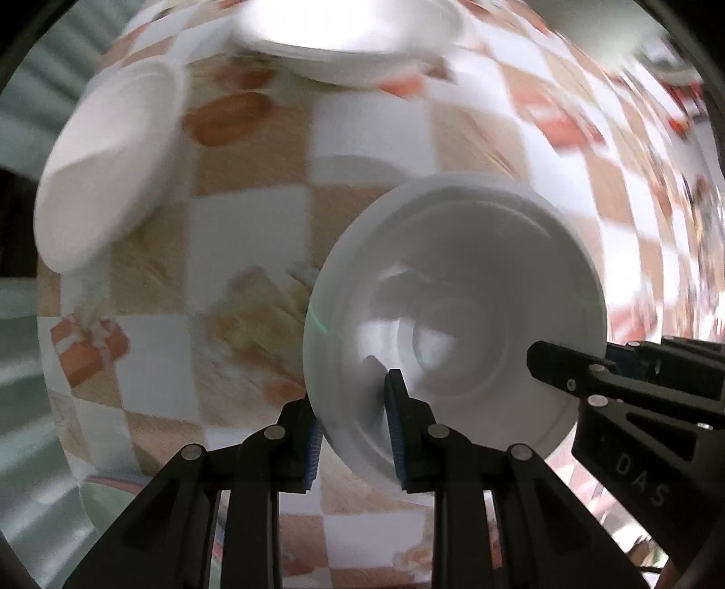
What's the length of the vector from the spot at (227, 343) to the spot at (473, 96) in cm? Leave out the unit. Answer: 19.0
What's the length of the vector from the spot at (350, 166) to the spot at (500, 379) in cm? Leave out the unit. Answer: 12.9
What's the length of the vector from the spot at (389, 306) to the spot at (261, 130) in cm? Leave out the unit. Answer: 11.1
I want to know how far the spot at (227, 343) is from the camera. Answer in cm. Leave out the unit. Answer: 12.1
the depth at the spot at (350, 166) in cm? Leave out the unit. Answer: 12.0
